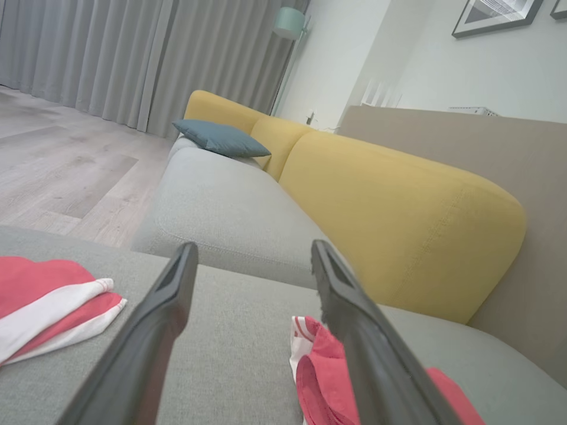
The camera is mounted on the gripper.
I'd like the distance from the camera to point 201,307. A rough figure will do.

approximately 34 cm

Between point 486,395 and point 36,79, which is further from where the shot was taken?

point 36,79

Tell me the distance between the camera and point 316,84. A rough figure will do.

approximately 249 cm

Find the distance between point 201,307 and point 557,357. A rough figure will do.

approximately 82 cm

Point 346,16 is further than point 557,357 by how much? A rough figure will do.

approximately 164 cm

